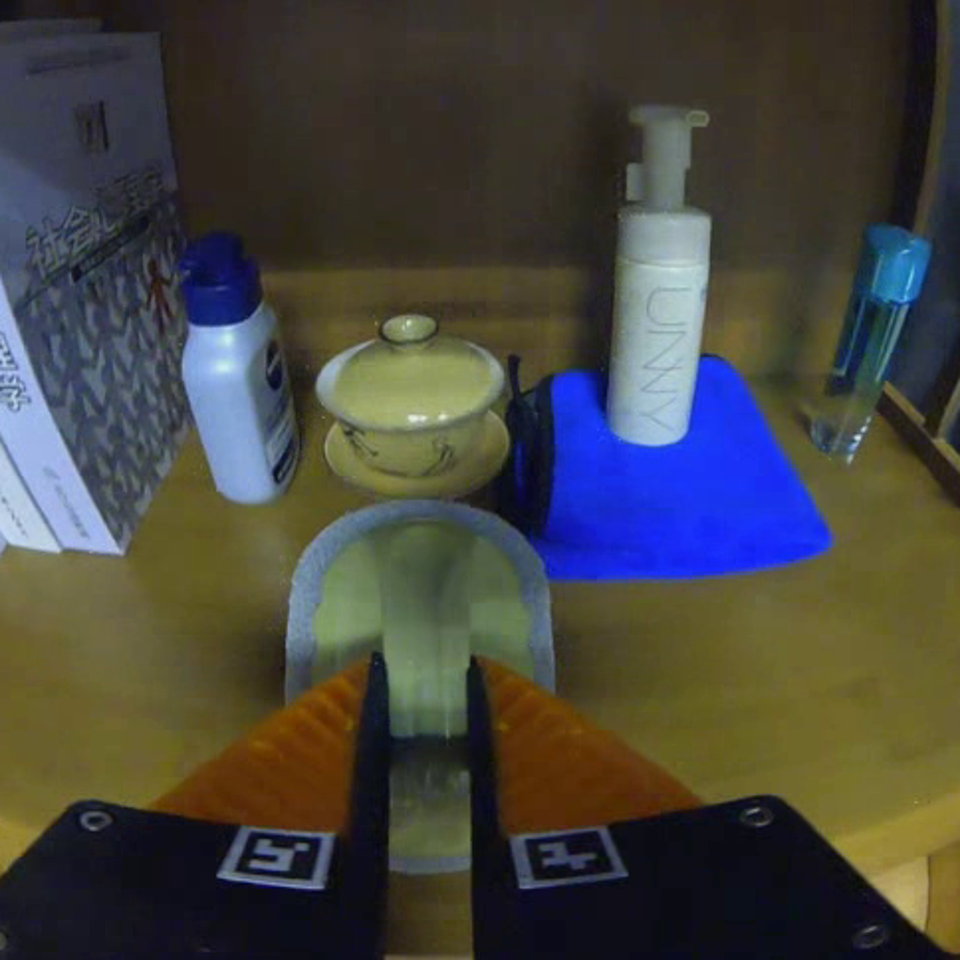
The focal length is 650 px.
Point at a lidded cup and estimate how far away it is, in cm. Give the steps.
Position in the image: (411, 401)
Edges: (318, 406), (506, 406)
Apparent size = 506 − 318 = 188 px
Physical size ≈ 7.9 cm
Depth = focal length × physical size / apparent size = 650 × 7.9 / 188 = 27.3 cm
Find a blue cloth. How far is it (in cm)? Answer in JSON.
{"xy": [677, 494], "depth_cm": 26.7}
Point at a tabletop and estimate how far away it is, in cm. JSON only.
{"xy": [90, 663], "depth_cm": 21.2}
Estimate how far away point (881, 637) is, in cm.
20.1
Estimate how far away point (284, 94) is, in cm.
29.4
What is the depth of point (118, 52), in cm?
23.5
